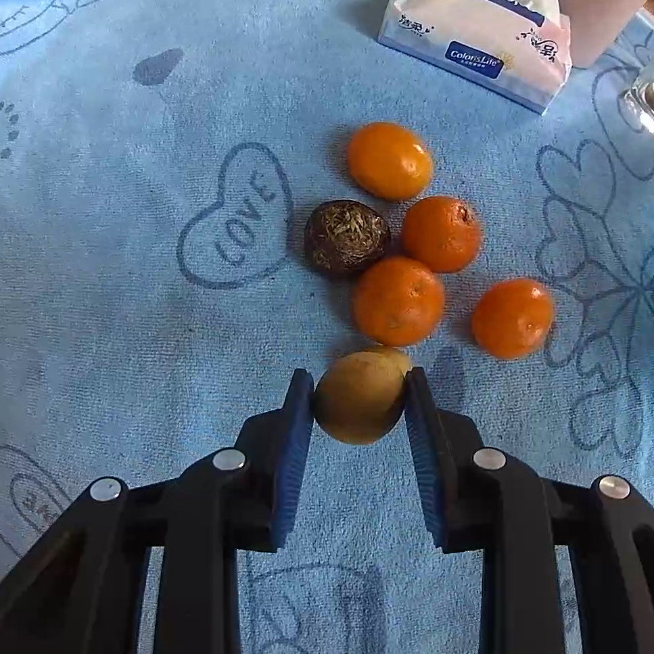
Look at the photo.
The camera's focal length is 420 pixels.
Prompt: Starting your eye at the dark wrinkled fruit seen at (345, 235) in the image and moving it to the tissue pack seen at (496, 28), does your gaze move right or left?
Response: right

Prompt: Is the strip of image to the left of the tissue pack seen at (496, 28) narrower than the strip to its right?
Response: no

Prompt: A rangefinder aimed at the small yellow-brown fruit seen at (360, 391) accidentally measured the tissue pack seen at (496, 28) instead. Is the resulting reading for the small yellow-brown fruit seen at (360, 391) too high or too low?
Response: too high

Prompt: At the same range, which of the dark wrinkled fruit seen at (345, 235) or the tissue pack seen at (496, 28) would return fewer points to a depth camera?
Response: the dark wrinkled fruit

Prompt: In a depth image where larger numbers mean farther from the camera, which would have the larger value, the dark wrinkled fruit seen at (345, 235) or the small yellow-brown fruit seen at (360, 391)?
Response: the dark wrinkled fruit

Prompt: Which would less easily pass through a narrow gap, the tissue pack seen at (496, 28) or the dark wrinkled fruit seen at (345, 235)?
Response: the tissue pack

